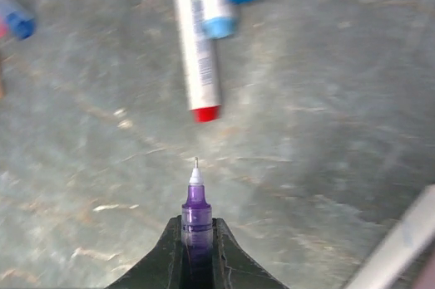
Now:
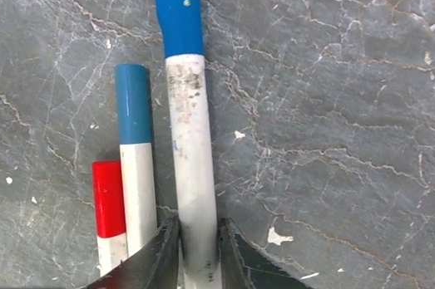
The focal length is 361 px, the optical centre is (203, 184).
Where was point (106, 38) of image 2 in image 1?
out of view
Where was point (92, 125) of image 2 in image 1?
out of view
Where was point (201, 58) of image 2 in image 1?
out of view
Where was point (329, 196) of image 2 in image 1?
out of view
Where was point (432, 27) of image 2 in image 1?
out of view
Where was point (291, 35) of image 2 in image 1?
out of view
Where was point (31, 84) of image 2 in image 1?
out of view
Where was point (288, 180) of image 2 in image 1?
out of view
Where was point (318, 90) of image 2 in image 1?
out of view
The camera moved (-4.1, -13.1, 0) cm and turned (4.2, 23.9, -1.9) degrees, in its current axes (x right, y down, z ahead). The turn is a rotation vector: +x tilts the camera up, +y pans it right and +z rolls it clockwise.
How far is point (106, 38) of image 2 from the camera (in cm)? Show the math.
Match in image 1: out of view, so can't triangulate
Estimated depth ≈ 14.3 cm
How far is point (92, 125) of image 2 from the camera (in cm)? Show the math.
Match in image 1: out of view, so can't triangulate
Estimated depth ≈ 14.9 cm
